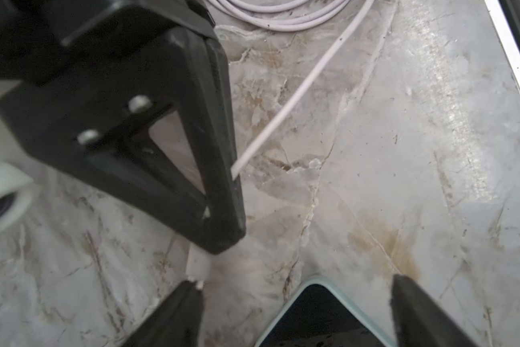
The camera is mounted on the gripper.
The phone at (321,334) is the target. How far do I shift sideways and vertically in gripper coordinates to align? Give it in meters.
0.016 m to the right, then 0.093 m down

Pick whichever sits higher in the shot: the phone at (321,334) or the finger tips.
the finger tips

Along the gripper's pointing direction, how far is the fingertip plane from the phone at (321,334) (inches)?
1.5 in

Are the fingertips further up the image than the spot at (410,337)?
yes

